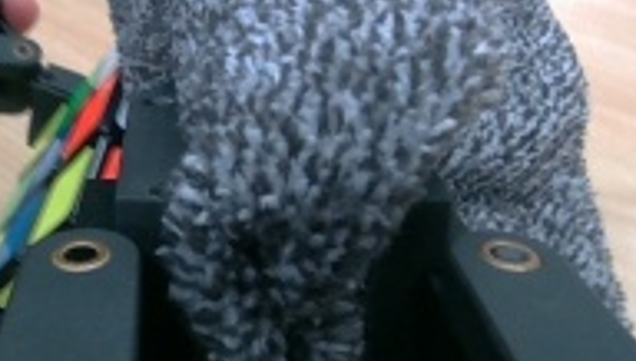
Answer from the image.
point (352, 74) distance to camera	74 millimetres
distance camera to point (306, 250)	75 millimetres
distance point (51, 279) to point (402, 147)	37 millimetres
camera range to point (223, 14)	80 millimetres
point (419, 293) depth estimate	82 millimetres
lens-to-point (402, 147) distance	74 millimetres
